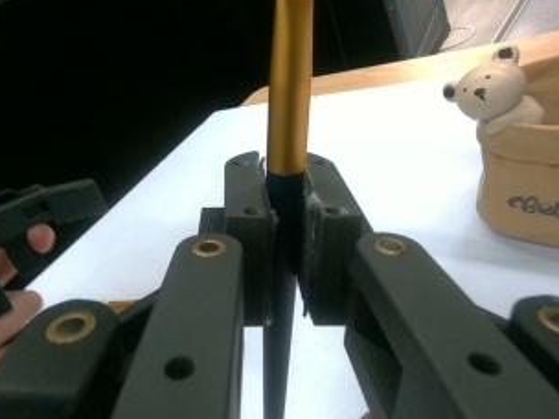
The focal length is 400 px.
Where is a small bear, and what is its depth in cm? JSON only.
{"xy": [490, 98], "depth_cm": 17.4}
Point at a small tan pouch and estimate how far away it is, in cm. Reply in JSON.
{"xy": [558, 192], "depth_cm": 18.0}
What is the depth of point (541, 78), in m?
0.209
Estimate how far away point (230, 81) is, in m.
1.512
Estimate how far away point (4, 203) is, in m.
0.258
